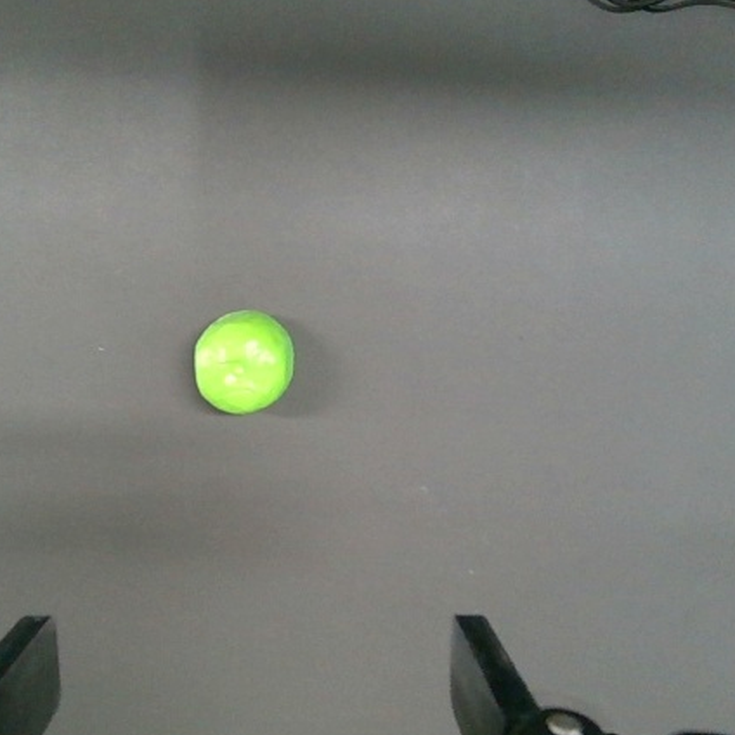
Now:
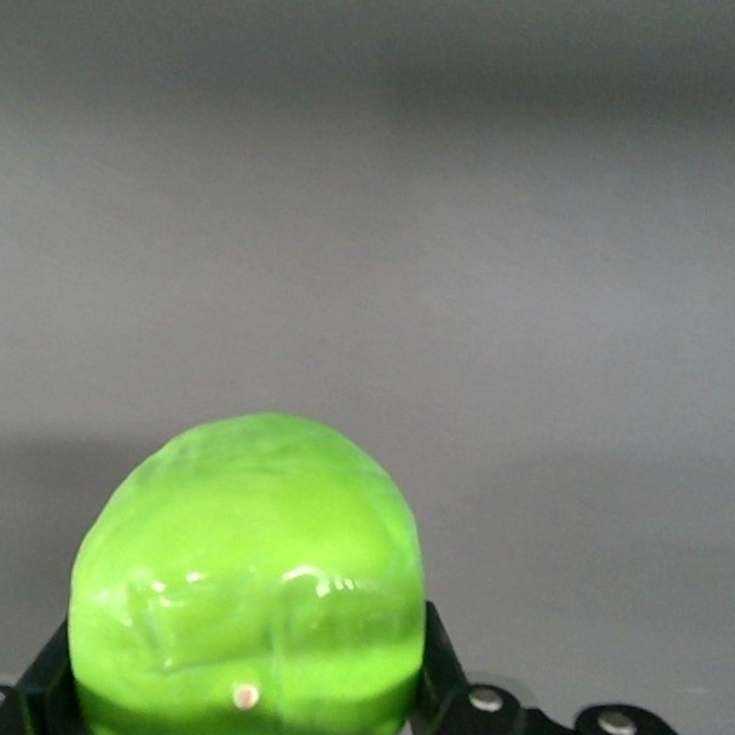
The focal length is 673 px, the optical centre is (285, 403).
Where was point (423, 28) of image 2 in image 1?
[218, 19]
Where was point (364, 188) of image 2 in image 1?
[179, 131]
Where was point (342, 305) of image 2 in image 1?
[165, 213]
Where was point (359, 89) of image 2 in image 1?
[175, 61]
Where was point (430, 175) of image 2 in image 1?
[224, 124]
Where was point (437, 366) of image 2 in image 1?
[230, 258]
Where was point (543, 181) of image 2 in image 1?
[301, 129]
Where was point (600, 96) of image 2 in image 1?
[340, 70]
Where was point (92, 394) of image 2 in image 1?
out of view
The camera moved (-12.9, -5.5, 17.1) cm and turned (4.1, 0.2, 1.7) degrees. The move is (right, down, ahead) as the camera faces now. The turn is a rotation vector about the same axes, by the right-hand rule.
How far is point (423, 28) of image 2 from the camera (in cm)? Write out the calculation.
In image 1: (218, 19)
Lens distortion: small
With the camera's turn undone = (218, 19) rotated by (-4.1, -0.2, -1.7) degrees = (208, 82)
Parallax in x = 208 - 423 = -215 px
Pixels from centre = 208 - 285 = -77 px
Depth = (focal length × move right - pixels from centre × move ahead) / parallax = (673 × (-12.9) - (-77) × 17.1) / (-215) = (-8681.7 - (-1316.7)) / (-215) = -7365 / (-215) = 34.3 cm
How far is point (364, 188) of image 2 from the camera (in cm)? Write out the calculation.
In image 1: (179, 131)
Lens distortion: small
With the camera's turn undone = (179, 131) rotated by (-4.1, -0.2, -1.7) degrees = (172, 189)
Parallax in x = 172 - 364 = -192 px
Pixels from centre = 172 - 285 = -113 px
Depth = (focal length × move right - pixels from centre × move ahead) / parallax = (673 × (-12.9) - (-113) × 17.1) / (-192) = (-8681.7 - (-1932.3)) / (-192) = -6749.4 / (-192) = 35.2 cm
